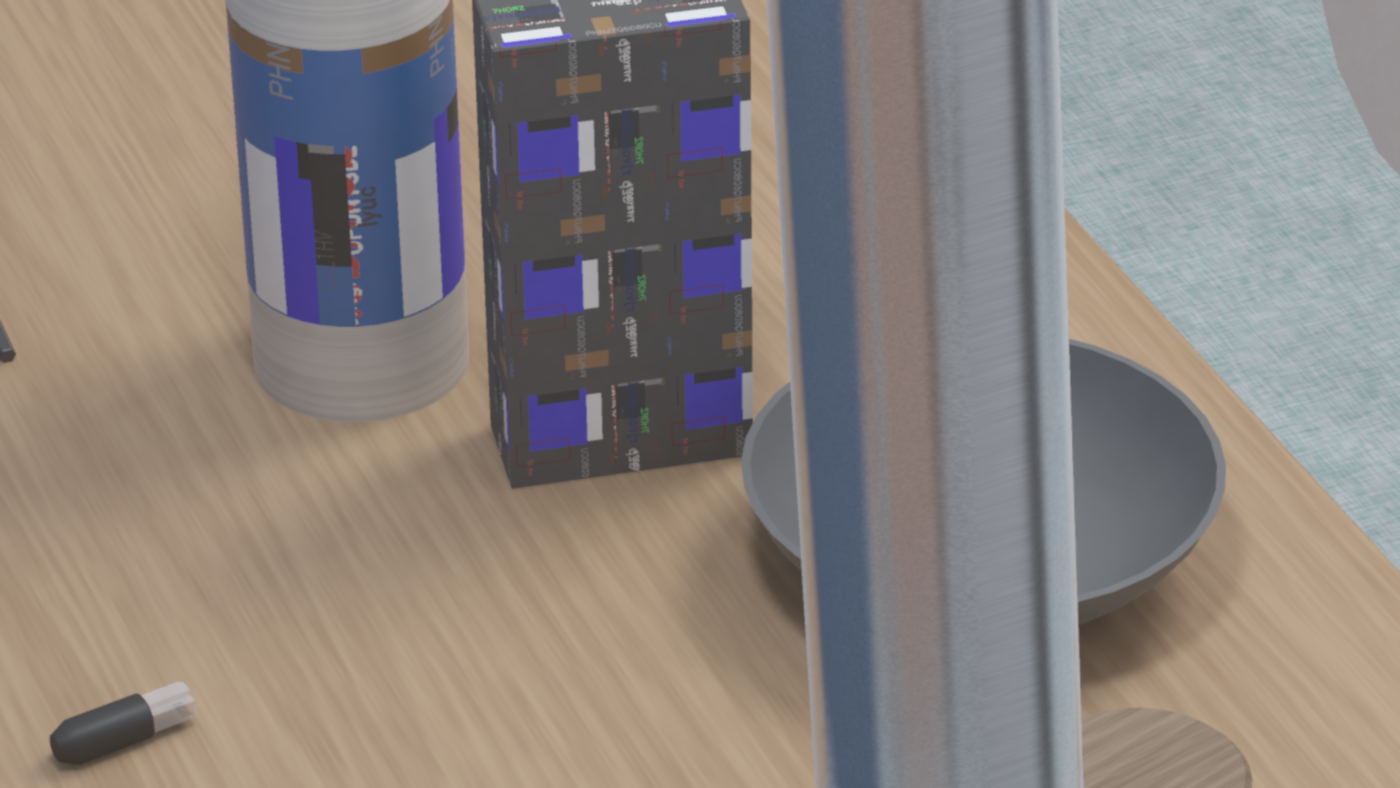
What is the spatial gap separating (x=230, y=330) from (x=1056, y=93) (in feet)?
2.380

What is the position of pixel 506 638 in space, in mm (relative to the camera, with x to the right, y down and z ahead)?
(-63, 80, 1593)

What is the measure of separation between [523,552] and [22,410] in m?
0.197

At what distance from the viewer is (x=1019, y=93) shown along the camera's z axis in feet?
3.416

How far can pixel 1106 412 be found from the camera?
65.08 inches

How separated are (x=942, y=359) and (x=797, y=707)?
0.513m

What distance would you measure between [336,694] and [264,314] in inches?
6.84

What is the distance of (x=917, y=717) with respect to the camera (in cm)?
110.2

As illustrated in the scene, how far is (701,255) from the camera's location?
63.90 inches

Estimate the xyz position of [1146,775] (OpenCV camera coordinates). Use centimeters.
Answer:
(12.4, 10.6, 135.7)

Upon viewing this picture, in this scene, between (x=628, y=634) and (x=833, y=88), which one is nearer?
(x=833, y=88)

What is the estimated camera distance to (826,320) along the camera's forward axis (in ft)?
3.502

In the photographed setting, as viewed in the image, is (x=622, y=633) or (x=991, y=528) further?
(x=622, y=633)

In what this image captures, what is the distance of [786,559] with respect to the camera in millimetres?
1627

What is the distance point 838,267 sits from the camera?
1058 millimetres

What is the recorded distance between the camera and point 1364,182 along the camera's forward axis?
11.309 ft
